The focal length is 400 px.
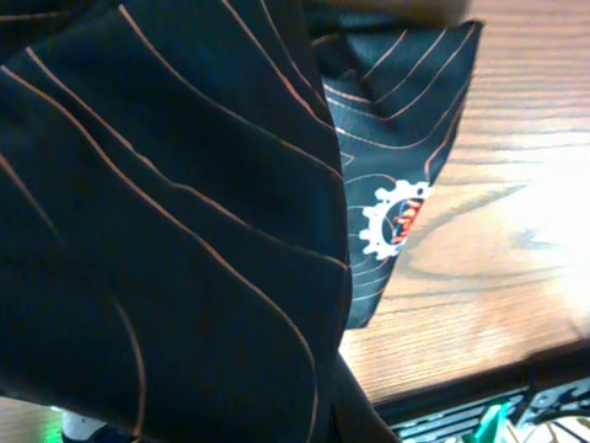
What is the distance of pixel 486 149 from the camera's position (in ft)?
0.705

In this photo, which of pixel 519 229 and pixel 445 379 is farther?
pixel 445 379

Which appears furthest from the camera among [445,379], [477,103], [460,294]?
[445,379]

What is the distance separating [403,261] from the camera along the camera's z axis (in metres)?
0.247

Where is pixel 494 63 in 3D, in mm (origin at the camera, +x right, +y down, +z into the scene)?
(94, -75, 187)

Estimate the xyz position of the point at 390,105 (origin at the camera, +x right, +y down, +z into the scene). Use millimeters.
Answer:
(41, -50, 172)

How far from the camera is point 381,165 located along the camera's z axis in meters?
0.184

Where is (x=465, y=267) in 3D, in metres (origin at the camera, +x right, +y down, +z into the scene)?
(0.115, 0.031, 0.268)

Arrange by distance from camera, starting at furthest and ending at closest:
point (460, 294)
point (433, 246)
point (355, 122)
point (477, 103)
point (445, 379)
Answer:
point (445, 379) → point (460, 294) → point (433, 246) → point (477, 103) → point (355, 122)

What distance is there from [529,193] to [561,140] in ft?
0.116

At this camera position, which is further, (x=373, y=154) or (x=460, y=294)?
(x=460, y=294)

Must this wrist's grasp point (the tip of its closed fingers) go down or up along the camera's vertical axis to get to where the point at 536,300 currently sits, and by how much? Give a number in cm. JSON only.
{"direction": "down", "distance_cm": 3.0}

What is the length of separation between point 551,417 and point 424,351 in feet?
0.673

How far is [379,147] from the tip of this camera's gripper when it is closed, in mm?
114

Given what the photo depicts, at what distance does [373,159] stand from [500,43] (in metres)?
0.080

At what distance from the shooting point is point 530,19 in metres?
0.179

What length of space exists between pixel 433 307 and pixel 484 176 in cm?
10.4

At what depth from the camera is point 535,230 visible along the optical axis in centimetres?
26.9

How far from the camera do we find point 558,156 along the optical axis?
0.235 meters

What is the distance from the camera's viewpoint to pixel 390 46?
16.0 cm

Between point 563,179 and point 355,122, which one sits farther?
point 563,179

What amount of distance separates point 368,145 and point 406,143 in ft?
0.064

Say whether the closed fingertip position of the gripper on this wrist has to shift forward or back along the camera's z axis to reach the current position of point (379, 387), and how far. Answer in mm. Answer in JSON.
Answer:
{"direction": "back", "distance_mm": 18}

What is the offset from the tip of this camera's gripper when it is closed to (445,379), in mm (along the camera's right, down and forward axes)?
(134, 106, 256)

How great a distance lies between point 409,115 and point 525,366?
32.7 centimetres

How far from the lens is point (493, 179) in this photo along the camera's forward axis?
229 mm

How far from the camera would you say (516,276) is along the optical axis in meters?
0.293
